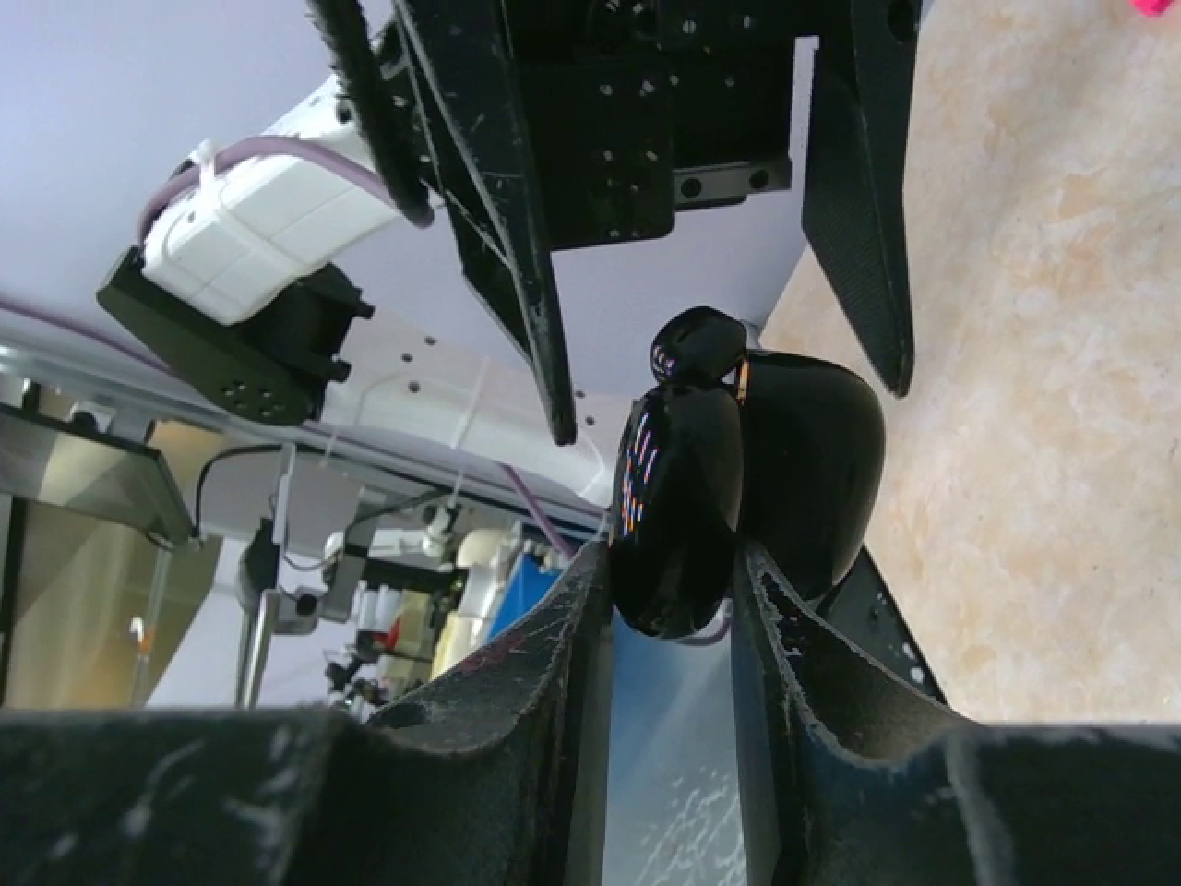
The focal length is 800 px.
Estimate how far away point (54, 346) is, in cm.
75.4
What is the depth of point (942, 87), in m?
0.62
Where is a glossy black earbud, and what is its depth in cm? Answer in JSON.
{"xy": [679, 453], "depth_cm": 12.6}
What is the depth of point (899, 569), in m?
0.48
